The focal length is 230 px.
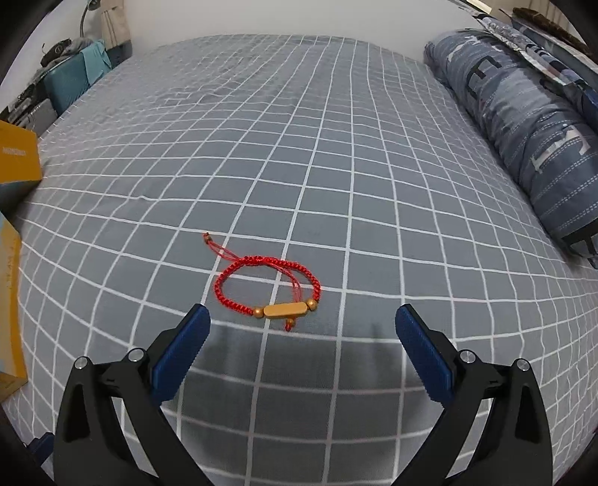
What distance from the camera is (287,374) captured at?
5.14 inches

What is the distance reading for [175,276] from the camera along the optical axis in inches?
6.27

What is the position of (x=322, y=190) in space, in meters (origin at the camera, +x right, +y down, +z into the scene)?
(0.018, -0.055, 0.231)

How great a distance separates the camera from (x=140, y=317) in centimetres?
13.6

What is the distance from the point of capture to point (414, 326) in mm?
90

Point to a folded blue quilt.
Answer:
(523, 124)

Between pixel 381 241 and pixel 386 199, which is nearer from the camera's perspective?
pixel 381 241

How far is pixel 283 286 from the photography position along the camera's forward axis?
0.541 ft

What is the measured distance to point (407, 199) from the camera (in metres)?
0.238

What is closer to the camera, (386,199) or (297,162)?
(386,199)

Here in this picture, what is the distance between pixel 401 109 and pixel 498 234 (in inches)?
13.71

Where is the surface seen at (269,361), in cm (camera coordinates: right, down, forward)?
(-2.3, 7.7, 13.4)

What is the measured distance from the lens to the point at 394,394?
0.126 m

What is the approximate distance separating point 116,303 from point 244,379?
4.83 inches

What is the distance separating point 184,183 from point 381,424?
0.284 m

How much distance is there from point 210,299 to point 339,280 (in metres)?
0.098

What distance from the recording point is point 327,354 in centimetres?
14.0

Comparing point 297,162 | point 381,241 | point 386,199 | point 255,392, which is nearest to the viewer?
point 255,392

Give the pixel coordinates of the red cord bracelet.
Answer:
(267, 287)
